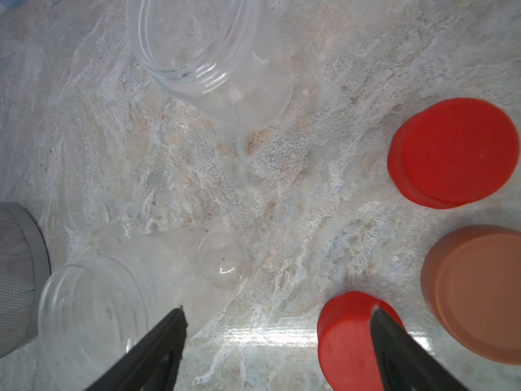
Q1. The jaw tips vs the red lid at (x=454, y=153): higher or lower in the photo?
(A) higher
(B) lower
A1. B

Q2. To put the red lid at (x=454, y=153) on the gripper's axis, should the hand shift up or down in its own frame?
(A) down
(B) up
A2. B

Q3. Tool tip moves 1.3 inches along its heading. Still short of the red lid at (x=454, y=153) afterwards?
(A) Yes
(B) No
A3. A

